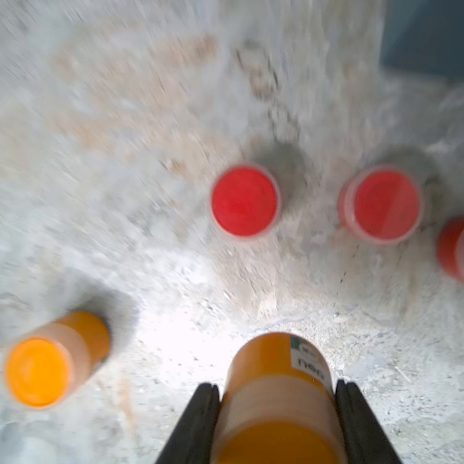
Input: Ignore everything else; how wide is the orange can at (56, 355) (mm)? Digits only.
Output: 31
